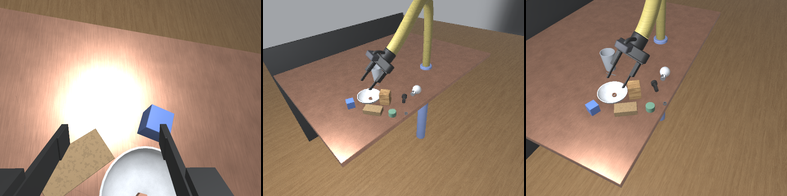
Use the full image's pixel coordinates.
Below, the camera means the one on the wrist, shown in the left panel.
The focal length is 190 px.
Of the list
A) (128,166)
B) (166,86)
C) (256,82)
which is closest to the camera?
(128,166)

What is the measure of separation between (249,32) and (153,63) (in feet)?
7.272

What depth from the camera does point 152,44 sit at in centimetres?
43.4

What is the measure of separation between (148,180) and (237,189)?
0.182m

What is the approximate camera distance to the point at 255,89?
482mm

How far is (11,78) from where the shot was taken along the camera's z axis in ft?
1.006

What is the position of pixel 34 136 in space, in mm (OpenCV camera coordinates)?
(-144, 57, 283)

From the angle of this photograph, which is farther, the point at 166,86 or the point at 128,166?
the point at 166,86

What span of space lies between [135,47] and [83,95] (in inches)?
6.51

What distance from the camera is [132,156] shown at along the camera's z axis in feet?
0.966

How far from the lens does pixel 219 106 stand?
1.382 feet

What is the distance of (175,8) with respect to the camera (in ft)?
6.123

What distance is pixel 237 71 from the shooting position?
490 millimetres

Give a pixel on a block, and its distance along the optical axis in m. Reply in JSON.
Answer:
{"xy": [154, 122], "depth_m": 0.305}

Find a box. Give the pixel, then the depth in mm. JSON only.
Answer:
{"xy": [78, 164], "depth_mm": 259}

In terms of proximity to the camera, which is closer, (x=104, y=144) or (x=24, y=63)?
(x=104, y=144)

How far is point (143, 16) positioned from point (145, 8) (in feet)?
0.324

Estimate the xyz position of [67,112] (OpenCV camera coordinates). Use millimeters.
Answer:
(-104, 24, 312)

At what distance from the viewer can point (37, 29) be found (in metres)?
0.358
